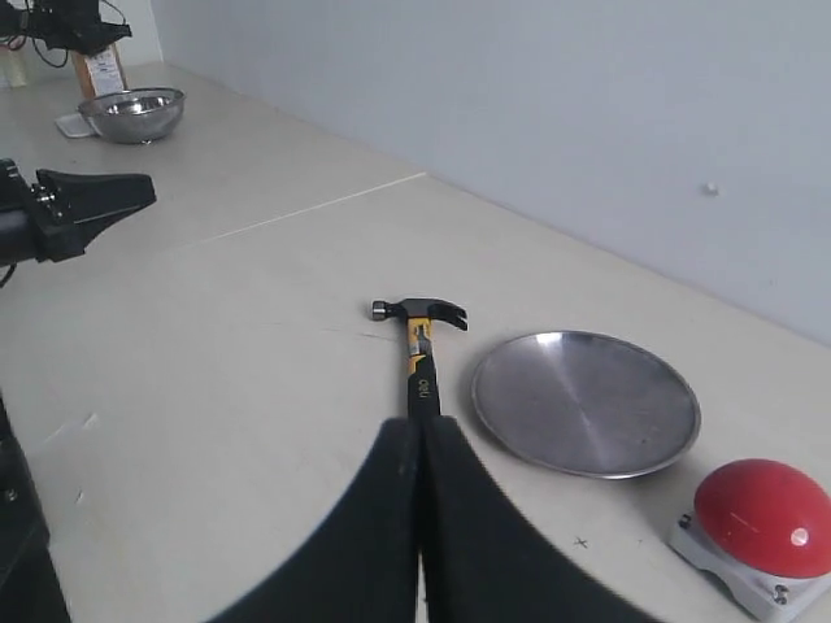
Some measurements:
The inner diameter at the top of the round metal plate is 7.1 inches.
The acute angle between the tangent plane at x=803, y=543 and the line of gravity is 50 degrees.
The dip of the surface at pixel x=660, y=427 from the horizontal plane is 19 degrees.
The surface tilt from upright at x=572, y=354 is 77 degrees.
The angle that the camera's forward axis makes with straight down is 57 degrees.
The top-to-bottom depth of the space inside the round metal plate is 0.6 inches.
